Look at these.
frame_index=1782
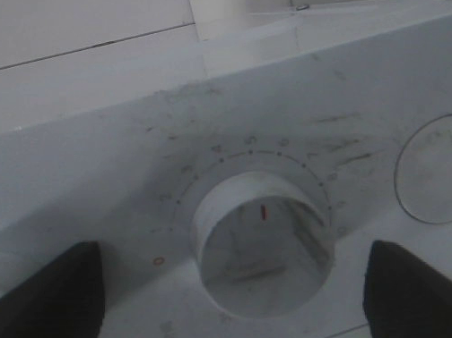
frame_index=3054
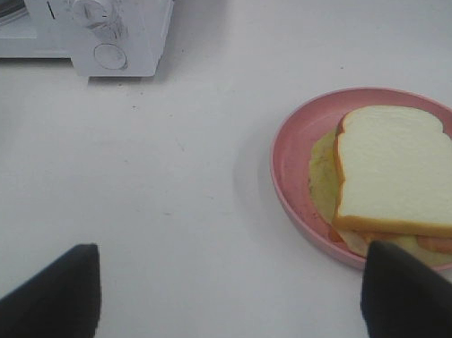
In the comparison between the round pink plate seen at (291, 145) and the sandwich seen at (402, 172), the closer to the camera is the sandwich.
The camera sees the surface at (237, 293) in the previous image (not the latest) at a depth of 0.119m.
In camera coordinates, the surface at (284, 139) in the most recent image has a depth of 0.450m.
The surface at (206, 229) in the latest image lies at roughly 0.411m from the camera.
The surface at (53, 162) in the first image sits 0.117m from the camera.
